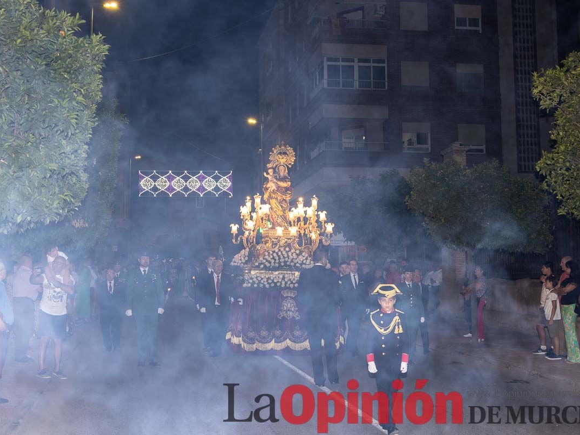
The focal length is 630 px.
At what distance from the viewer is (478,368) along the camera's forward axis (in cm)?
1182

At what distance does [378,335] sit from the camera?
6.82m

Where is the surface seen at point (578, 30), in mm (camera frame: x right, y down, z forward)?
(16152, -10450, 35763)

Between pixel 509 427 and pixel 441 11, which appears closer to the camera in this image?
pixel 509 427

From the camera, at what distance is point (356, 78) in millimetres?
35807

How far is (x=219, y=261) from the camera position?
13160 mm

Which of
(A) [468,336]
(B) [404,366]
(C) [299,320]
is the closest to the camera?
(B) [404,366]

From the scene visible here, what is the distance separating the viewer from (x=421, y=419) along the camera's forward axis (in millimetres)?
7550

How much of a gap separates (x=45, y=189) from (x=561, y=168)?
8.56m

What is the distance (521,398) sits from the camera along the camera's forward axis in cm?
890

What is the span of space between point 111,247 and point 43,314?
1382 inches

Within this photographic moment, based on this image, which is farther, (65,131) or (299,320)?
(299,320)

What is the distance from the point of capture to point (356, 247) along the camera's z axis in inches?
1470

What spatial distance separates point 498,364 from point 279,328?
4.25 m

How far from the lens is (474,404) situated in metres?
8.46

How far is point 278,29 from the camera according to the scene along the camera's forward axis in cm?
5068

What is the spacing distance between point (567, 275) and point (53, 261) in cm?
909

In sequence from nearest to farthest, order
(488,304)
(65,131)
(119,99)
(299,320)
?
(65,131) → (299,320) → (488,304) → (119,99)

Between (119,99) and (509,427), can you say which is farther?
(119,99)

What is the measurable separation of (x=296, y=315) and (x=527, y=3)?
30.1 m

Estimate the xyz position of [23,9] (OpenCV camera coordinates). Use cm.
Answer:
(-348, -272, 826)

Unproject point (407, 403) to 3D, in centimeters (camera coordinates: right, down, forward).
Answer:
(155, 245, 838)

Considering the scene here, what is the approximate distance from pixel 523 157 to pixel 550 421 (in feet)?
104
